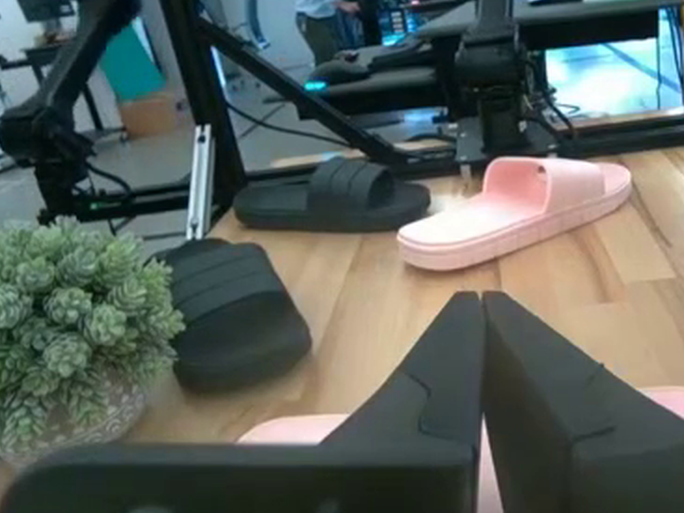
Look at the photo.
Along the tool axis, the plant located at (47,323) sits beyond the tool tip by 18.2 cm.
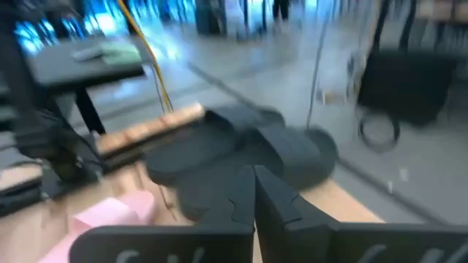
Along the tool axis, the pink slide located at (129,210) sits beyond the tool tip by 24.6 cm.
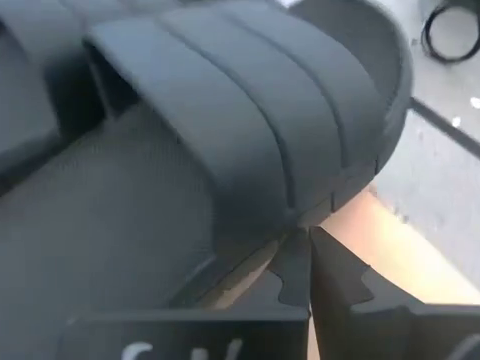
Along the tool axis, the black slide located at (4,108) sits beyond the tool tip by 3.9 cm.
